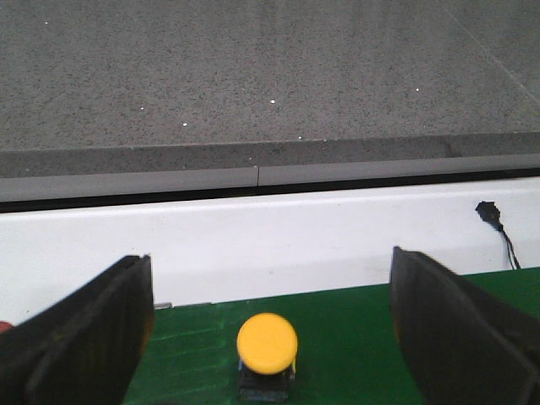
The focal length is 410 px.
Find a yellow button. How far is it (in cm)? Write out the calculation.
Pixel: (267, 341)
Opposite edges: (267, 313), (267, 374)
Size in pixels = 374 - 313 = 61 px
Physical size: about 3.8 cm
Depth = focal length * physical size / size in pixels = 410 * 3.8 / 61 = 25.5 cm
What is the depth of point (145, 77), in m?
0.551
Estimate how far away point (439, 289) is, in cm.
9.0
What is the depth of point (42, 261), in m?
0.457
